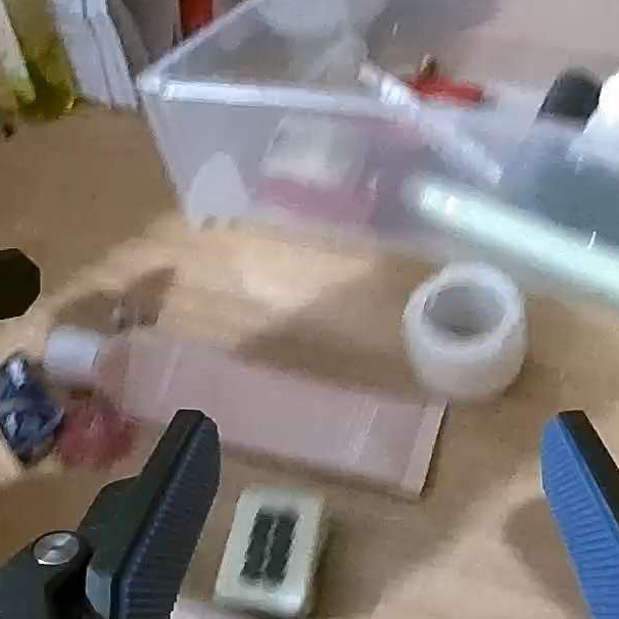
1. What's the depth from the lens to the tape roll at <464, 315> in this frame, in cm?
roughly 20.5 centimetres
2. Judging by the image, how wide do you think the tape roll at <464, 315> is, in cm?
roughly 3.7 centimetres
